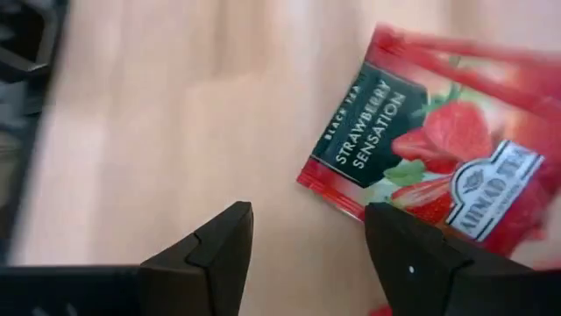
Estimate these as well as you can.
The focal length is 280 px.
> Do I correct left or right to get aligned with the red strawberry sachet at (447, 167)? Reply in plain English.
I'm going with right.
